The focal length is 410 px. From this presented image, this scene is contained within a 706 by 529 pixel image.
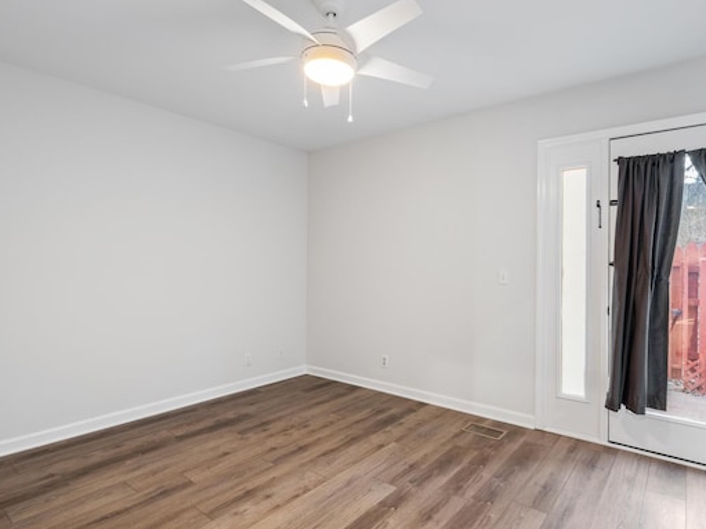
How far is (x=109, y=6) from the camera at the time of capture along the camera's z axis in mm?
2462

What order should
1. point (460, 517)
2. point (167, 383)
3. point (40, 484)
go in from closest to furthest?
point (460, 517) → point (40, 484) → point (167, 383)

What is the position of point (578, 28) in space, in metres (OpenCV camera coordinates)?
(1.38, -1.44, 2.41)

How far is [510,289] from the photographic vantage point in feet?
11.6

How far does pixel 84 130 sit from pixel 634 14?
4.05 metres

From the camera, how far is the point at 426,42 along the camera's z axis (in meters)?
2.65

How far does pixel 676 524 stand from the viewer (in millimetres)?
2041

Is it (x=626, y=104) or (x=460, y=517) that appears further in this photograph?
(x=626, y=104)

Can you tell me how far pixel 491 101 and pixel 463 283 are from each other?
1665 mm

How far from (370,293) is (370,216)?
2.92ft

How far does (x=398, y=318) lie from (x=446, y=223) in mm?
1165

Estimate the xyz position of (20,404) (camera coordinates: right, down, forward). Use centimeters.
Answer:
(-247, 105, 320)

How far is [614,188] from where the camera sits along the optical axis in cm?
298

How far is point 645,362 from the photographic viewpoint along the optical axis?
8.98 ft

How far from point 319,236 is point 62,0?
324 centimetres

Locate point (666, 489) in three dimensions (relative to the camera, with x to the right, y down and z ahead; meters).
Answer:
(1.96, 1.41, 2.35)

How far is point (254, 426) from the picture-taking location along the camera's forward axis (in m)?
3.57

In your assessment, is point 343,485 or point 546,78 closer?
point 343,485

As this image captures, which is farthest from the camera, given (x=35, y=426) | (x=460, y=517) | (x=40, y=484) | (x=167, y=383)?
(x=167, y=383)

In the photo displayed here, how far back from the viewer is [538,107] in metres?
3.40

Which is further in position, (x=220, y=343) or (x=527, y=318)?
(x=220, y=343)

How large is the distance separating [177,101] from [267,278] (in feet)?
6.71

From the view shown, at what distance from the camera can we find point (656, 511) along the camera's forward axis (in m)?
2.15
